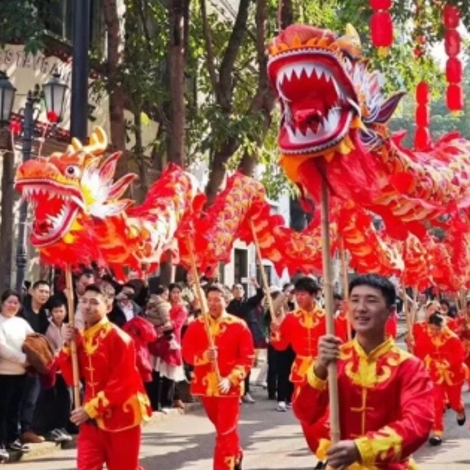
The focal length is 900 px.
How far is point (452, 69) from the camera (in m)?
12.312
